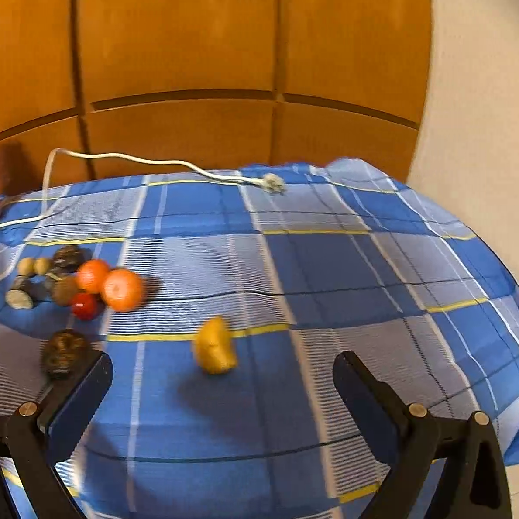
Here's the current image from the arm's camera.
**A bar sliding in from the left side of the image would reach which one last, the yellow fruit wedge or the dark wrinkled fruit at (64, 348)?**
the yellow fruit wedge

**If motion from the yellow fruit wedge's position to the small red fruit at (86, 307)'s position continued one more equal step, would it end up to the left or right of the small red fruit at (86, 307)?**
left

**If the photo were mistakenly rotated 180 degrees and then flipped left-to-right, which side of centre would the dark wrinkled fruit at (64, 348) be on, right or left?**
left

